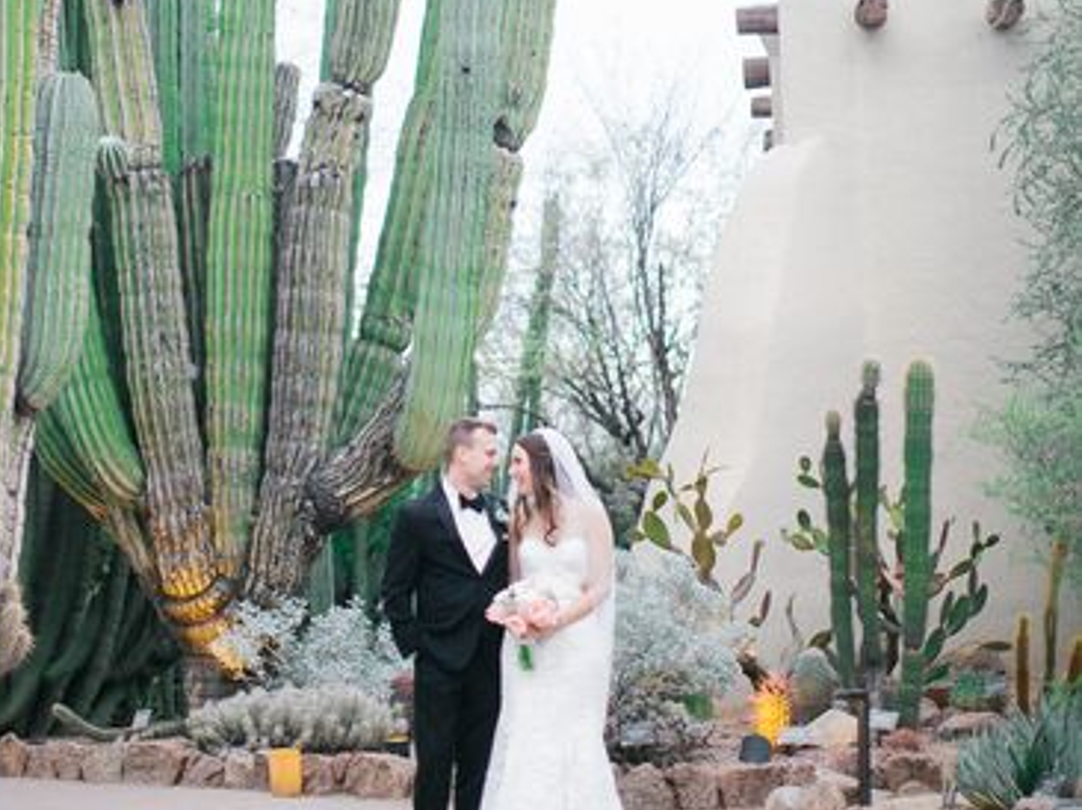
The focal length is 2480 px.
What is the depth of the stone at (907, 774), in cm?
968.8
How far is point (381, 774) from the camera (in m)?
10.789
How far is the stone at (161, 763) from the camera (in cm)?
1146.1
